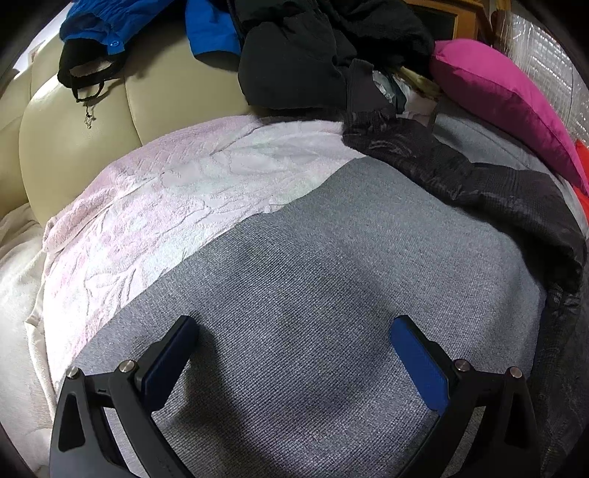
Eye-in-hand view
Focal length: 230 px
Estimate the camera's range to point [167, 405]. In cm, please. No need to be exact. Roughly 8 cm.
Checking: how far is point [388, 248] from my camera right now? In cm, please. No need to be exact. Maybe 14 cm.
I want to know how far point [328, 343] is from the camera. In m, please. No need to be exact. I'd estimate 0.10 m.
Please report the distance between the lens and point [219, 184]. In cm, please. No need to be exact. Close to 18 cm.
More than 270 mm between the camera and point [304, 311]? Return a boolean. false
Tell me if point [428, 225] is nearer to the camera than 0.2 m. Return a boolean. true
